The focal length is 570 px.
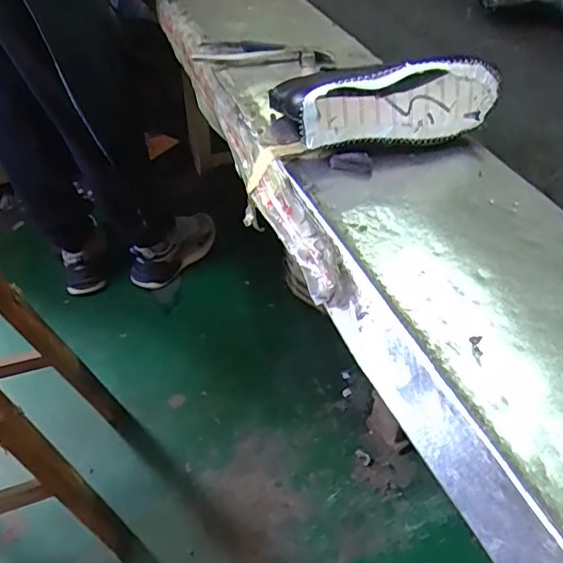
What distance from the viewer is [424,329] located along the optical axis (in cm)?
45.2

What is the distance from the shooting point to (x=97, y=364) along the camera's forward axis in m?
1.271

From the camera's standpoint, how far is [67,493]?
836 mm

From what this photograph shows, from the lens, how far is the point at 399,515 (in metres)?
1.049

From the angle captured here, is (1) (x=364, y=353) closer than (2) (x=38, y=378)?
Yes

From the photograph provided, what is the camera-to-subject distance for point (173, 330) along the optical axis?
1359 mm

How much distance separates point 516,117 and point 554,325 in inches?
15.96

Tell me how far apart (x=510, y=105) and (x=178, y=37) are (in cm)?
49.5

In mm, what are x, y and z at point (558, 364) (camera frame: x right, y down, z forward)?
(203, 60, 414)

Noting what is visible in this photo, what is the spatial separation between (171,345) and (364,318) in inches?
36.32

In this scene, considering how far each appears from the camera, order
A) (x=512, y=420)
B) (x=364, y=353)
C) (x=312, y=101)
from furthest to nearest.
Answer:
(x=312, y=101), (x=364, y=353), (x=512, y=420)

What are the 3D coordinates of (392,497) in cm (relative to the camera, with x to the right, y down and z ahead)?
(21.1, 41.1, 107.4)

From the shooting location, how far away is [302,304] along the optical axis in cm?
142.4

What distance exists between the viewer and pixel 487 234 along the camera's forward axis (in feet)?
1.736

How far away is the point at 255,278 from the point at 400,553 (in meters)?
0.739

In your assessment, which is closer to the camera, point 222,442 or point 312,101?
point 312,101

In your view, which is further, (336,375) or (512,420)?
(336,375)

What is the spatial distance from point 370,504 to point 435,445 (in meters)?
0.733

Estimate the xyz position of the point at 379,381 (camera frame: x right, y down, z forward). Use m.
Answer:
(0.076, 0.077, 0.440)

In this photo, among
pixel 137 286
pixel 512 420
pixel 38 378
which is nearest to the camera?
pixel 512 420

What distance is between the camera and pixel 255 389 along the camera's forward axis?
4.064 feet

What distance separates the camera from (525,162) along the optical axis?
0.678 metres

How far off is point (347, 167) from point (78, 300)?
0.997m
